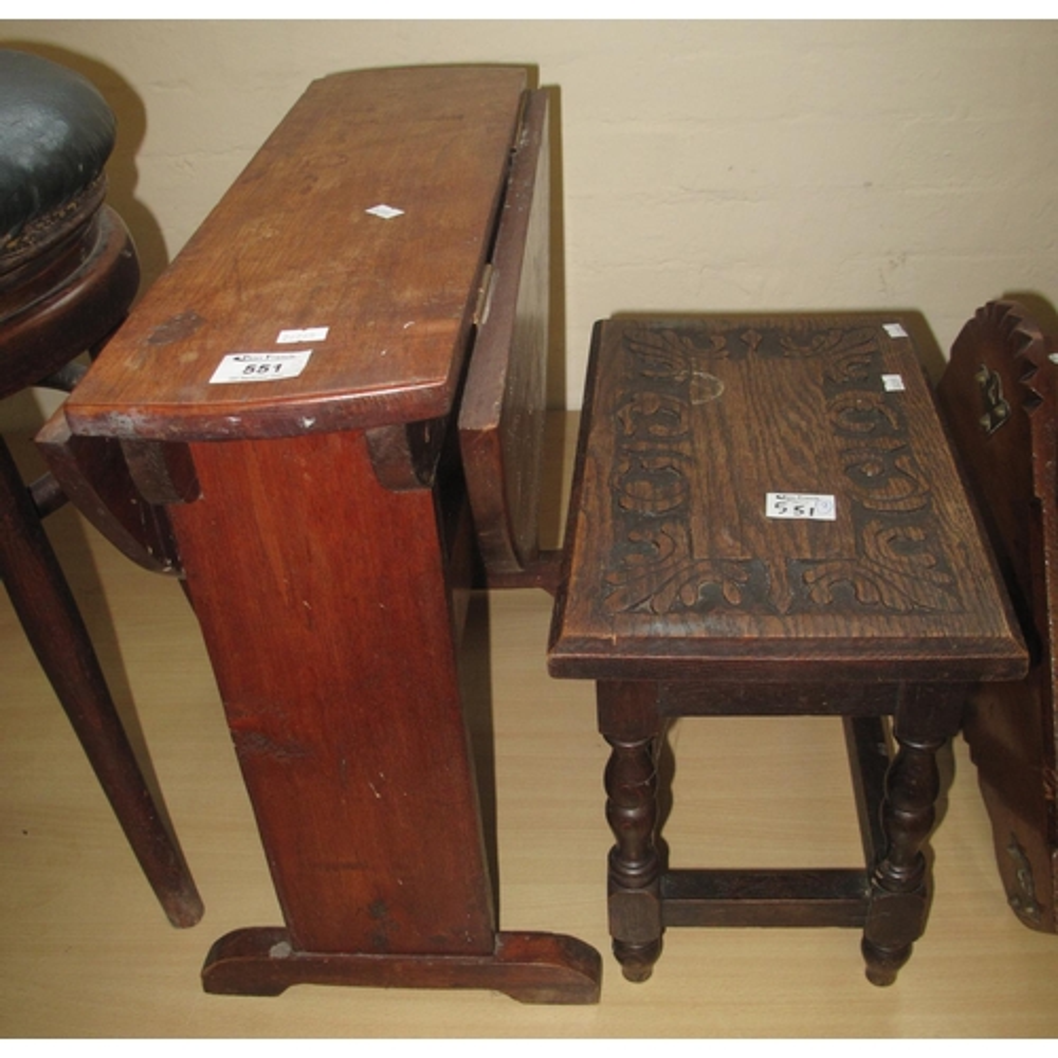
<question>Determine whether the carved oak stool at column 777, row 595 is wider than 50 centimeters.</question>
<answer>Nope</answer>
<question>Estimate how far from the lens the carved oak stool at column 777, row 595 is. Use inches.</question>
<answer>47.2 inches</answer>
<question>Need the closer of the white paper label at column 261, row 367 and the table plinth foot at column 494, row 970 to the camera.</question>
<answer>The white paper label</answer>
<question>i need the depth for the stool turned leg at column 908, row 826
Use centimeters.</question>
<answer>126.7 centimeters</answer>
